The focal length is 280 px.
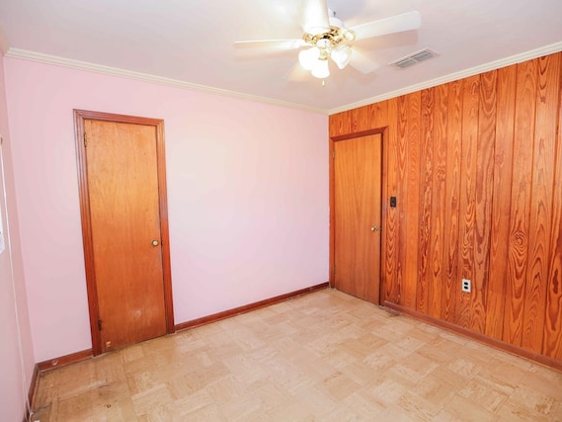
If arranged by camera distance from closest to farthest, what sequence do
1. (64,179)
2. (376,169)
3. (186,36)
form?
(186,36) → (64,179) → (376,169)

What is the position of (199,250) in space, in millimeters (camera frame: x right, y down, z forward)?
(-836, 403, 2903)

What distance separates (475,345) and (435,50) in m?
2.49

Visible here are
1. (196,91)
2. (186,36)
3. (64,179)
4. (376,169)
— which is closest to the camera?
(186,36)

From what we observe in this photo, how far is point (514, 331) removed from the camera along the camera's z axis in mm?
2371

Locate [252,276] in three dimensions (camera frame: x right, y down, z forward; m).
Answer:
(-0.33, 0.76, 3.31)

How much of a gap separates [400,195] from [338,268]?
136cm

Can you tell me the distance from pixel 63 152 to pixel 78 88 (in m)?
0.52

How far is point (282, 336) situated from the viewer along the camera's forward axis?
8.99ft

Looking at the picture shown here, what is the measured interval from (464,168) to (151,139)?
2874 mm

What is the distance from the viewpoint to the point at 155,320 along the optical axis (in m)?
2.69

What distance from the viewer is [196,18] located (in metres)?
1.68

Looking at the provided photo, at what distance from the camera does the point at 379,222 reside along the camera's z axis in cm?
335

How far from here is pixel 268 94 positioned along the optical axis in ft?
10.1

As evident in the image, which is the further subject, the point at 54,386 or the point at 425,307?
the point at 425,307

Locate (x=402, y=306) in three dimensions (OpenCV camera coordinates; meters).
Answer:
(1.35, 1.07, 3.15)

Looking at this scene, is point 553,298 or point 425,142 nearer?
point 553,298

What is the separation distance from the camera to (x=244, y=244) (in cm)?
322

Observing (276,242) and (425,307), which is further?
(276,242)

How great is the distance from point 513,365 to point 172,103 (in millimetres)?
3645

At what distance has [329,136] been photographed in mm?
3870

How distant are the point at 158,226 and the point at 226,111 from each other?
4.48 feet

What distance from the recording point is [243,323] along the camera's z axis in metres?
3.01
